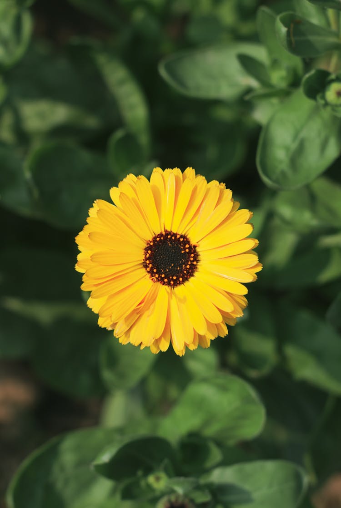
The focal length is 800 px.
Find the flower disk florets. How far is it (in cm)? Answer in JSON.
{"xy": [170, 258], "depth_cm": 25.5}
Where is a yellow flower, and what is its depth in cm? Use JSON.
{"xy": [167, 260], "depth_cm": 25.4}
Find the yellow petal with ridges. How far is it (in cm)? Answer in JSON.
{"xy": [176, 325], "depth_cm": 24.1}
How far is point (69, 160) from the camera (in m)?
0.306
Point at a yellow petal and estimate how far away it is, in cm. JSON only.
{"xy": [169, 199], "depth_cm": 24.2}
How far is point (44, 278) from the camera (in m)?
0.359
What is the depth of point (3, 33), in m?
0.297
